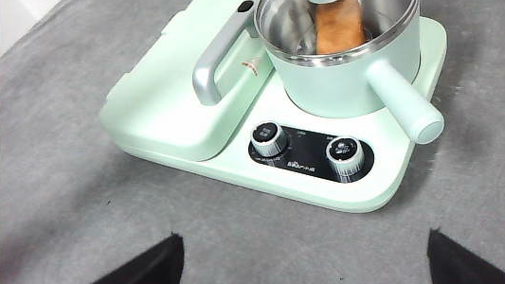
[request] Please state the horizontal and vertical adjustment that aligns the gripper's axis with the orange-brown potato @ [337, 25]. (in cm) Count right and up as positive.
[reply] 3.1, 3.1
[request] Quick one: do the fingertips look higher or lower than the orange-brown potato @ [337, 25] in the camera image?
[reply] lower
